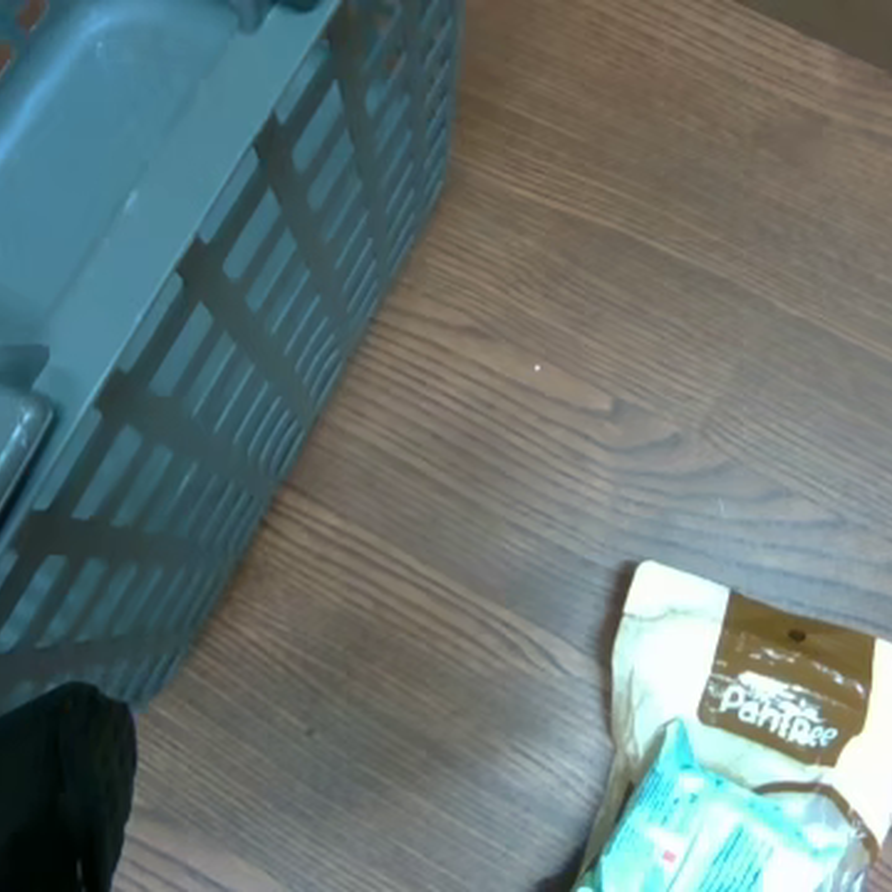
### Sideways move to line up with the grey plastic lattice basket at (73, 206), please. [centimeters] Reply in plain English.
In the left-right direction, the grey plastic lattice basket is displaced from the claw by 22.8 centimeters to the left.

### Measure how far the packet is from the gripper's fingertips. [centimeters] Reply in plain English.
Distance from the fingertips to the packet: 28.9 centimeters.

### How far in the gripper's pointing direction does the grey plastic lattice basket lie beyond the fingertips? [centimeters] Reply in plain English.
The approach depth from the fingertips to the grey plastic lattice basket is about 36.1 centimeters.

